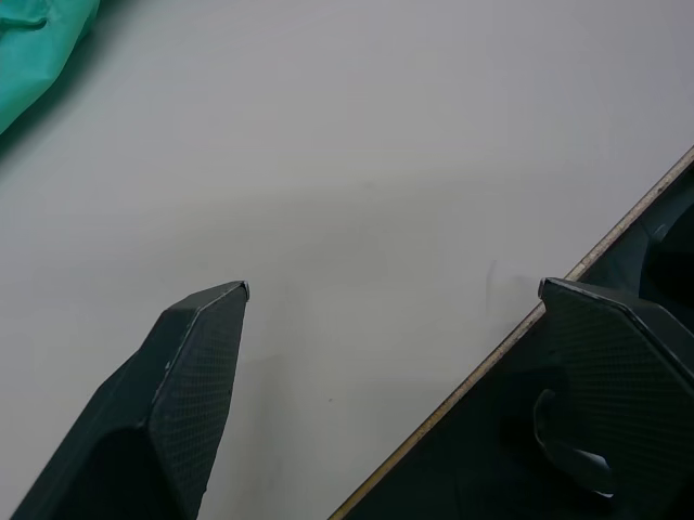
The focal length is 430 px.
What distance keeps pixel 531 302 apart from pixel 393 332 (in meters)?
0.04

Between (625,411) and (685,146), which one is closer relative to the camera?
(625,411)

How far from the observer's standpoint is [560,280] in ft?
0.30

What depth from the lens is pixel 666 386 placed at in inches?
2.41

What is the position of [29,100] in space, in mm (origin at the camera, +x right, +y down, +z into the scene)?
(-131, -65, 174)

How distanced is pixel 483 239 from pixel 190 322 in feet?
0.26

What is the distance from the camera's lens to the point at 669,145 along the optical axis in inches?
4.44

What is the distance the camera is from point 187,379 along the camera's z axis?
2.55 inches

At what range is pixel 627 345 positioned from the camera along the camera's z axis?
69mm

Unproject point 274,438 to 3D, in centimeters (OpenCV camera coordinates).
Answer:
(-1.7, 4.2, 9.9)

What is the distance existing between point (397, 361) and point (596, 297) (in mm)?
47

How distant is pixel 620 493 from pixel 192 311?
0.08 metres

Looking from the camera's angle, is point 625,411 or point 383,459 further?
point 383,459

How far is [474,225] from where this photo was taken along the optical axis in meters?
0.12

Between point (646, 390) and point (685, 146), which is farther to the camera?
point (685, 146)

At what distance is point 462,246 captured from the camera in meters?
0.12

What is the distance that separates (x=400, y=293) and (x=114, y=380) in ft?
0.23

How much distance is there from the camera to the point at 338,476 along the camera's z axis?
0.10 m

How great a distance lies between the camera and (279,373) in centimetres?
10.7

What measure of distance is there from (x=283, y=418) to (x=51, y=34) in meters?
0.19

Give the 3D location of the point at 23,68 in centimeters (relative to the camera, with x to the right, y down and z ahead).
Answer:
(-13.4, -7.9, 17.5)
